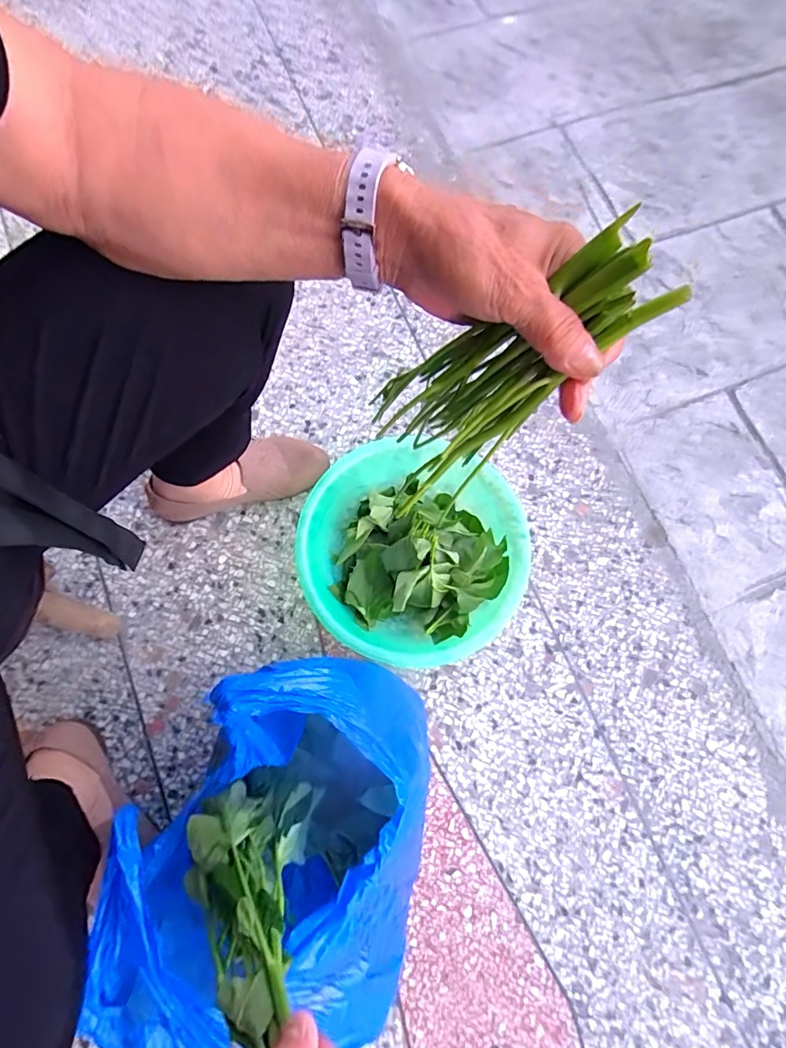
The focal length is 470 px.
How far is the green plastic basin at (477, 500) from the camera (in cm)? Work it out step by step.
Opposite edges: (293, 553), (531, 553)
Real span ≈ 32.7 cm
Span in the image = 531 − 293 = 238 px
Distance from the camera = focal length × real span ÷ span in the image = 470 × 32.7 ÷ 238 = 64.6 cm
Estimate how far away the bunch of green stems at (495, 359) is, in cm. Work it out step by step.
Opposite edges: (406, 494), (690, 291)
Real span ≈ 22.1 cm
Span in the image = √((690 − 406)² + (494 − 291)²) = 349 px
Distance from the camera = focal length × real span ÷ span in the image = 470 × 22.1 ÷ 349 = 29.8 cm
